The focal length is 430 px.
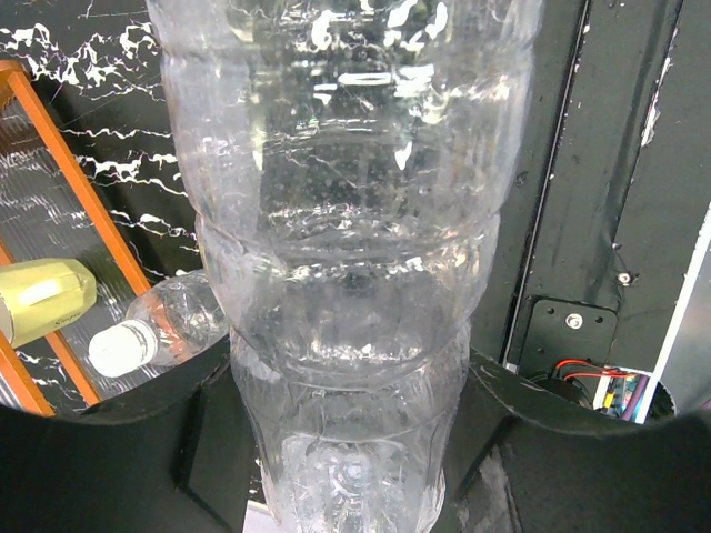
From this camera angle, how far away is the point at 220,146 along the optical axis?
66mm

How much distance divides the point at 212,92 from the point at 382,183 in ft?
0.09

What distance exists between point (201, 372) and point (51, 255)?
56.9cm

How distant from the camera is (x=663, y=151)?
33.7cm

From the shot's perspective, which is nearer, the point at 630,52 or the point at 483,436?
the point at 483,436

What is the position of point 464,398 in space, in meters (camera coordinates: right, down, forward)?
(0.024, 0.028, 0.095)

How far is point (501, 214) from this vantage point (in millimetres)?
392

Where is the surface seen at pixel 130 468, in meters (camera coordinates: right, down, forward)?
(-0.030, 0.026, 0.057)

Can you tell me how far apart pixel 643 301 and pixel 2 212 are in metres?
0.72

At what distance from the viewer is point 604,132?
1.137ft

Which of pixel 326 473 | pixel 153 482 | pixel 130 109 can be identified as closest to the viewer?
pixel 153 482

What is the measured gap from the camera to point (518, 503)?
6.9cm

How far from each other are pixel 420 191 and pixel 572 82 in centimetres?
35.7

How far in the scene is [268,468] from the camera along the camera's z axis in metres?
0.11

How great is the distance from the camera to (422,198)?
63mm

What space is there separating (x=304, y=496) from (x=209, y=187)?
7.6cm

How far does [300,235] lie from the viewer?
6.9cm

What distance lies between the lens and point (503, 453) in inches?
2.92

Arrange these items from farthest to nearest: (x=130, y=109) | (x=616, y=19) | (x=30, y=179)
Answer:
1. (x=30, y=179)
2. (x=130, y=109)
3. (x=616, y=19)

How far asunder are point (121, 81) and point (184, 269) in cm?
20.9

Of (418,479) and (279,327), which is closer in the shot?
(279,327)

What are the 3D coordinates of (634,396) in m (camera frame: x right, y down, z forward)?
(0.255, 0.116, 0.393)

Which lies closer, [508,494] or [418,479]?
[508,494]
